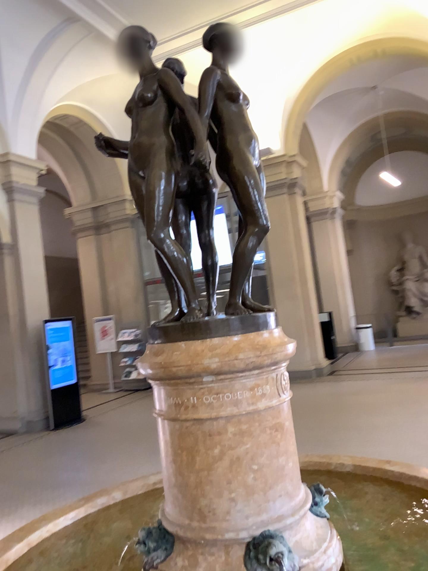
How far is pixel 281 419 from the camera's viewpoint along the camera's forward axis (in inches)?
57.1

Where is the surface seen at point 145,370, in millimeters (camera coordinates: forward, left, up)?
(1493, 220, -272)

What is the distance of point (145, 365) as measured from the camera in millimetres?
1483

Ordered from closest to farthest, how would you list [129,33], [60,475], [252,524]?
[252,524], [129,33], [60,475]

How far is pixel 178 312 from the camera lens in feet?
4.87

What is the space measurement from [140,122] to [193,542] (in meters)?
1.28

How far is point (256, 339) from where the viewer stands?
1.40 meters

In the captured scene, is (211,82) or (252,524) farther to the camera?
(211,82)

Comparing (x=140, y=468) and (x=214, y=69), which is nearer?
(x=214, y=69)

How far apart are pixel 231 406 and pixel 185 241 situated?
1.92ft

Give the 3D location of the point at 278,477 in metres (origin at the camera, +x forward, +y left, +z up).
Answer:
(1.41, -0.19, -0.58)

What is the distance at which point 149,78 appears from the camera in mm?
1514

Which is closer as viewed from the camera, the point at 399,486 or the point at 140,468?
the point at 399,486

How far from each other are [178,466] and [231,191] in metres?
0.86

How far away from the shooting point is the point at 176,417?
1.42 metres

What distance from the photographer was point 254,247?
58.4 inches

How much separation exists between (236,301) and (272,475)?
53cm

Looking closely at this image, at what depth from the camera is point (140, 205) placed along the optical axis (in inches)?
58.3

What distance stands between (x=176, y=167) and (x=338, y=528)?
1468mm

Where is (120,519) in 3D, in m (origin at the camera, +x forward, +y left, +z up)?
(2.14, 0.43, -1.07)

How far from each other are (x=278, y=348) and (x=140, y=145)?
0.76 metres

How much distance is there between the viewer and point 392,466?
2.07m

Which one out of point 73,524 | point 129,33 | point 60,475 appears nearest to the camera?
point 129,33
